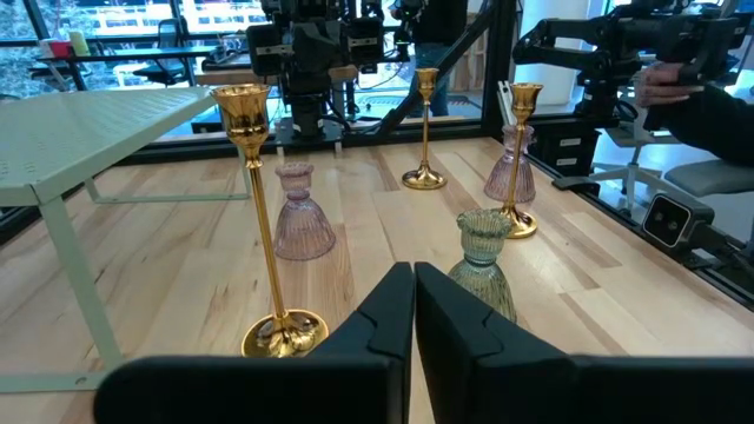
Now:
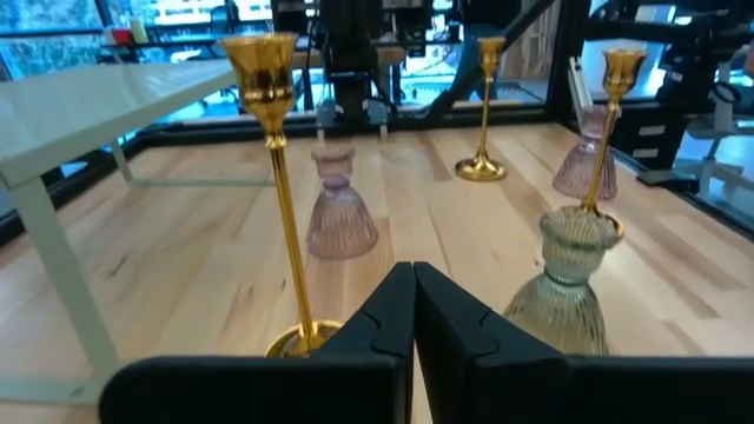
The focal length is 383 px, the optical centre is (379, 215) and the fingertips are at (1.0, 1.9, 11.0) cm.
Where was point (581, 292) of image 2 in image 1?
[492, 271]
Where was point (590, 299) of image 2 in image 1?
[499, 275]
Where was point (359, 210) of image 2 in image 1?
[319, 218]
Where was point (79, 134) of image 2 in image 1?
[88, 160]
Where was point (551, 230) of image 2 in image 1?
[465, 224]
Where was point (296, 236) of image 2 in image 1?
[270, 241]
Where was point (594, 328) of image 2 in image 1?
[502, 297]
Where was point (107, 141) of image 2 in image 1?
[108, 166]
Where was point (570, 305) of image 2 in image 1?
[484, 281]
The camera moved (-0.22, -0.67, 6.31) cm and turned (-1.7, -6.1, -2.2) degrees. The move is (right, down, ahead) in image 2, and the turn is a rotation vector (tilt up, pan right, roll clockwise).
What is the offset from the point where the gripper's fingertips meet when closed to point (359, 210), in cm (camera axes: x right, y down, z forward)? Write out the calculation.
Same point in image 1: (319, 218)
Lens distortion: small
Without the rotation = (319, 218) rotated by (1.7, 6.1, 2.2) degrees = (360, 205)
Shift in y = 205 - 210 = -5 px, too small to triangulate
Depth ~ 35.9 cm
Right of the camera = (x - centre x) * depth / focal length = (359 - 379) * 35.9 / 383 = -1.9 cm
Down from the camera = (y - centre y) * depth / focal length = (210 - 215) * 35.9 / 383 = -0.5 cm
From the fingertips = (right, down, depth) - fingertips = (-1.9, -0.5, 35.9) - (1.0, 1.9, 11.0) = (-2.9, -2.4, 24.9) cm
Would the fingertips close on that exact spot? no
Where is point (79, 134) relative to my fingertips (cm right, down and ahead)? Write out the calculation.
Same point in image 1: (88, 160)
Lens distortion: small
Without the rotation = (88, 160) rotated by (1.7, 6.1, 2.2) degrees = (149, 143)
Shift in x = 149 - 79 = 70 px
Pixels from centre = 149 - 379 = -230 px
Depth = (focal length * move right - pixels from centre * move ahead) / shift = (383 * (-0.22) - (-230) * 6.31) / 70 = (-84.26 - (-1451.3)) / 70 = 1367.04 / 70 = 19.5 cm
Right of the camera ~ -15.5 cm
Down from the camera ~ -4.2 cm
From the fingertips = (right, down, depth) - fingertips = (-15.5, -4.2, 19.5) - (1.0, 1.9, 11.0) = (-16.5, -6.1, 8.5) cm
Would the fingertips close on that exact spot? no
